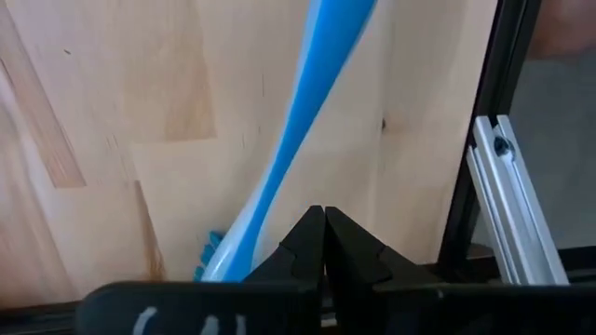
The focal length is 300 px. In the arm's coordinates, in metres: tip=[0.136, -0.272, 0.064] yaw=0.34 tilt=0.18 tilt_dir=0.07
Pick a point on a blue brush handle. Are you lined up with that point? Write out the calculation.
Blue brush handle: pixel (338, 17)
Where the gripper would land: (299, 160)
Error right in the picture ≈ 0.007 m
Error up in the picture ≈ 0.068 m
Picture right, in the arm's axes = (cos(yaw), sin(yaw)) = (cos(0.34), sin(0.34)) = (0.943, 0.333)
Picture up, in the arm's axes = (-sin(yaw), cos(yaw)) = (-0.333, 0.943)
Move = error right × picture right + error up × picture up = 0.007 × (0.943, 0.333) + 0.068 × (-0.333, 0.943) = (-0.016, 0.066) m
Target = tip + move = (0.136, -0.272) + (-0.016, 0.066) = (0.120, -0.206) m
Distance to move = √((-0.016)² + 0.066²) = 0.068 m
Lined up (within 0.02 m)? 0.068 ≥ 0.02, so no
